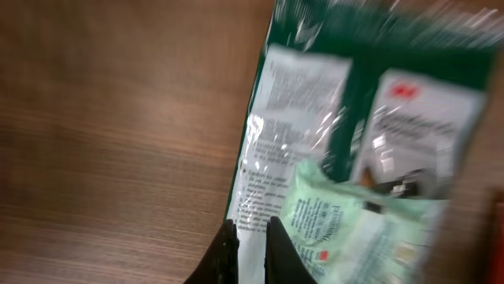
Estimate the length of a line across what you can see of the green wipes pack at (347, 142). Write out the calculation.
True size ≈ 13.8 cm
Endpoints: (246, 121), (456, 166)
Size in pixels = √((456 - 246)² + (166 - 121)²) = 215 px
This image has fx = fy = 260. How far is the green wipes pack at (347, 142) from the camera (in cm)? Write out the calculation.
Depth = focal length × true size / size in pixels = 260 × 13.8 / 215 = 16.7 cm
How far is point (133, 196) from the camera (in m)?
0.18
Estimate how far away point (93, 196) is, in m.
0.18
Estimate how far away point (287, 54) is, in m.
0.16
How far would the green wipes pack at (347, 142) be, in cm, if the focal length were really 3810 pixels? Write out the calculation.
Depth = focal length × true size / size in pixels = 3810 × 13.8 / 215 = 244.5 cm
